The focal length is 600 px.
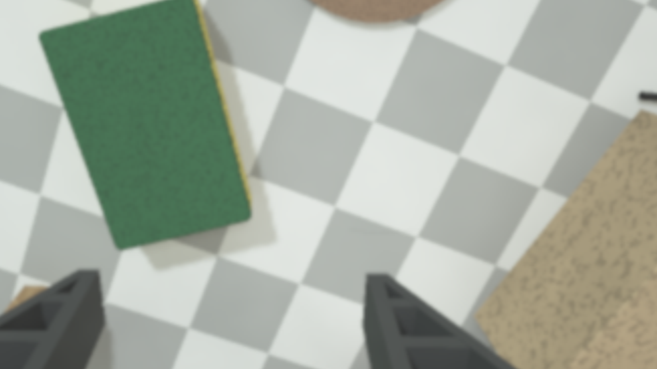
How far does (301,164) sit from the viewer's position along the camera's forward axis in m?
0.28

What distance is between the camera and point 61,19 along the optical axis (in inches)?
9.73

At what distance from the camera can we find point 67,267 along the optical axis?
0.28m

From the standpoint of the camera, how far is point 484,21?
0.27 metres

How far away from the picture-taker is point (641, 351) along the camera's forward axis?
9.57 inches

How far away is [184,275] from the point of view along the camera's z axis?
0.948 ft

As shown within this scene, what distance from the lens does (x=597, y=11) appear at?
274 millimetres

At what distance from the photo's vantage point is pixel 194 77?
0.24 m
